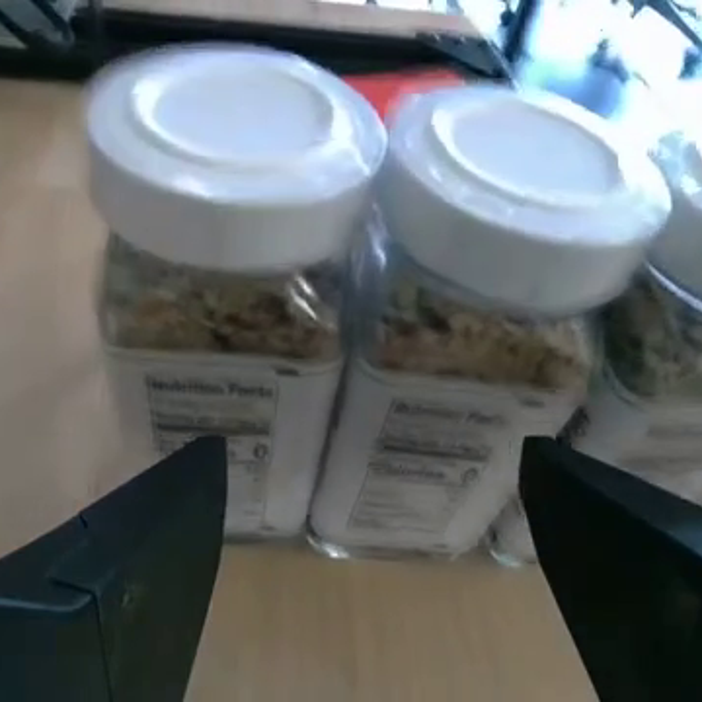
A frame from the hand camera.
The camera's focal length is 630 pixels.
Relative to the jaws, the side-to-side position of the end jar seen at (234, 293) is 23 mm to the left.
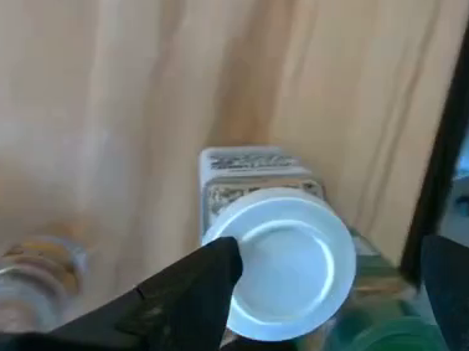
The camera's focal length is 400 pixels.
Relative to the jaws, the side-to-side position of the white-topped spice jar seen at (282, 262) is 11 mm to the left.
